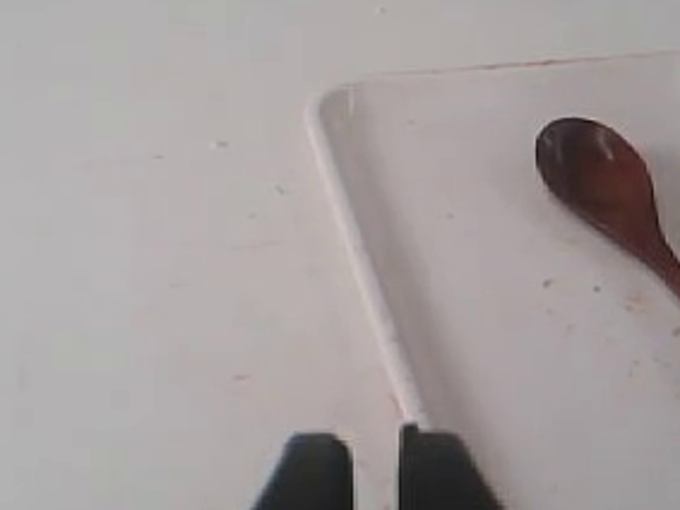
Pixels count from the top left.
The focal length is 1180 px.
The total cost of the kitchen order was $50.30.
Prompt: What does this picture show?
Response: A dark reddish-brown spoon rests on a white tray on a pale, speckled surface, with the two dark tips of a gripper at the bottom edge.

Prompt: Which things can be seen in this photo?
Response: A reddish-brown spoon, a white tray, a pale surface with small specks, and two dark gripper tips are in view.

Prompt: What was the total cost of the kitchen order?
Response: $50.30

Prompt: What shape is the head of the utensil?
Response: The head of the utensil is oval.

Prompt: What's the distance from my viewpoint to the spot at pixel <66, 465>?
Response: Estimated at 370 millimeters.

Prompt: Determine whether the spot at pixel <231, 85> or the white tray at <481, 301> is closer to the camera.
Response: That's the white tray at <481, 301>.

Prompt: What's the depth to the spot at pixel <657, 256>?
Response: 445 millimeters, roughly.

